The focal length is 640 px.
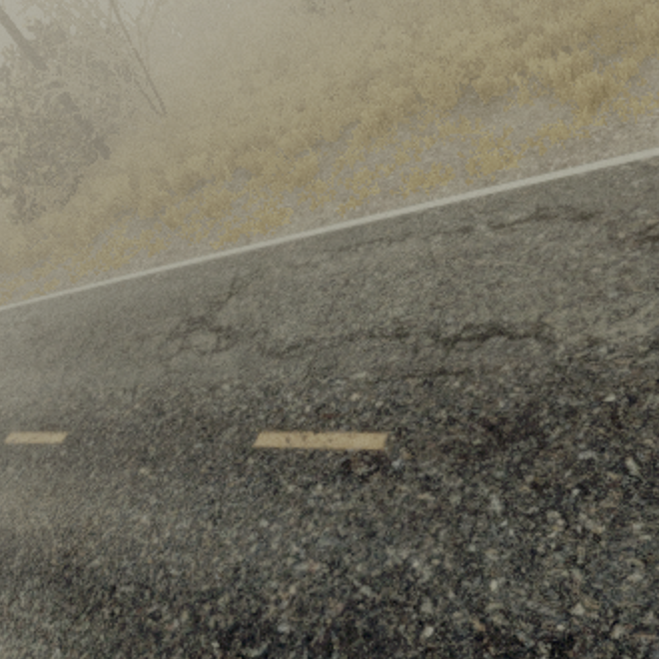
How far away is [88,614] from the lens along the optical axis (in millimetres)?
5845

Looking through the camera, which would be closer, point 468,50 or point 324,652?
point 324,652

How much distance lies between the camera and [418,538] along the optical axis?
463cm

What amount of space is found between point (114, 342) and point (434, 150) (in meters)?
5.51

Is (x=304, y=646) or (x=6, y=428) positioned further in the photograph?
(x=6, y=428)

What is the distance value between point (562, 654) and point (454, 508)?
4.18 feet

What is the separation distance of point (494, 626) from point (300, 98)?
12039 mm

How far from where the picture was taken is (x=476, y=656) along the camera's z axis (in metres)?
3.83

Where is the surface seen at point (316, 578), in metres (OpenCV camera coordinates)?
(-0.10, 1.95, 4.83)

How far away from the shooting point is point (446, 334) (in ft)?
19.9

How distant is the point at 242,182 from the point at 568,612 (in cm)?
1022

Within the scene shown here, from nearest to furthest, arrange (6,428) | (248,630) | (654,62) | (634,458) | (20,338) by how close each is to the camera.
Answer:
(634,458), (248,630), (654,62), (6,428), (20,338)

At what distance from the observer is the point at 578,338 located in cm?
524

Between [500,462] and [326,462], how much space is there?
160cm

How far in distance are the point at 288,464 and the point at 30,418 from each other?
5317 mm

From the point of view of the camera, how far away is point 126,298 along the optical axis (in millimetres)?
10830

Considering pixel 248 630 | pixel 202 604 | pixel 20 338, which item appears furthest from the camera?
pixel 20 338

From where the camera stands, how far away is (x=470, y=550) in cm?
436

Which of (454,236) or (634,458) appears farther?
(454,236)

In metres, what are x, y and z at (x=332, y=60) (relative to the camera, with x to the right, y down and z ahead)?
(0.05, -5.55, 13.99)

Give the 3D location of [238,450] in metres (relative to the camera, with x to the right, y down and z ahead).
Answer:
(-0.93, 1.24, 6.38)

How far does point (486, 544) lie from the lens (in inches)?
170

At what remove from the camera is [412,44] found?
11518 millimetres
